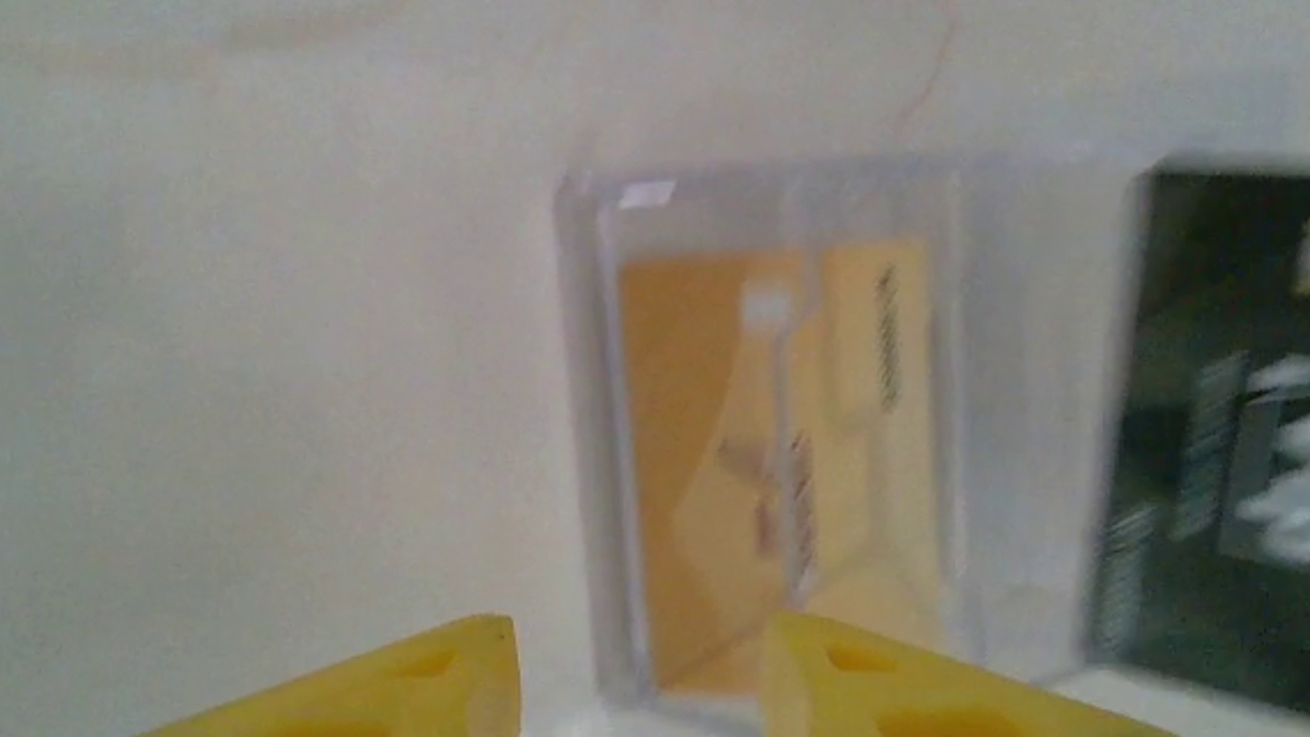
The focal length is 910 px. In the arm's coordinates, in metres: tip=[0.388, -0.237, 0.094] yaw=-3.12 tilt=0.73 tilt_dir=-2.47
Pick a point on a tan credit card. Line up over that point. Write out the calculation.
Tan credit card: at (774, 438)
Spot straight below the gripper: (385, 518)
Error right in the picture ≈ 0.062 m
Error up in the picture ≈ 0.011 m
Picture right, in the arm's axes = (cos(yaw), sin(yaw)) = (cos(-3.12), sin(-3.12)) = (-1.000, -0.022)
Picture up, in the arm's axes = (-sin(yaw), cos(yaw)) = (0.022, -1.000)
Move = error right × picture right + error up × picture up = 0.062 × (-1.000, -0.022) + 0.011 × (0.022, -1.000) = (-0.062, -0.012) m
Target = tip + move = (0.388, -0.237) + (-0.062, -0.012) = (0.326, -0.249) m
Distance to move = √((-0.062)² + (-0.012)²) = 0.063 m
Lined up to begin with (within 0.02 m)? 0.063 ≥ 0.02, so no
